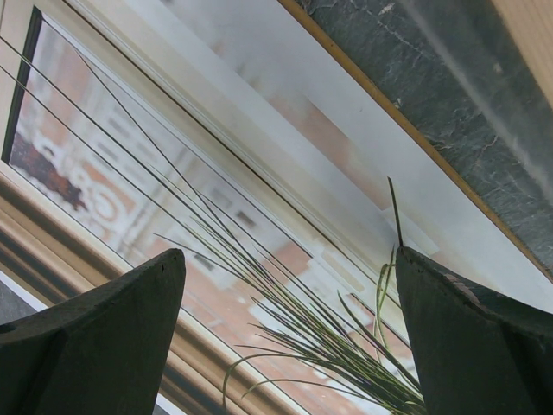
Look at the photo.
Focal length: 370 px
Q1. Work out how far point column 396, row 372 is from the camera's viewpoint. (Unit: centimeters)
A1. 19 centimeters.

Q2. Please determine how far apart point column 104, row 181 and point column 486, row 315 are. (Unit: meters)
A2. Approximately 0.18 meters.

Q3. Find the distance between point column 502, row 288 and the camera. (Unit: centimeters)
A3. I'd say 14 centimeters.

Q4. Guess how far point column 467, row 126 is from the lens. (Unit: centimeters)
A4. It's roughly 12 centimeters from the lens.

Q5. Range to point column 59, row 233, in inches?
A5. About 9 inches from the camera.

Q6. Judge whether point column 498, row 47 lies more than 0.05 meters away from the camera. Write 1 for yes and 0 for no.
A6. 1

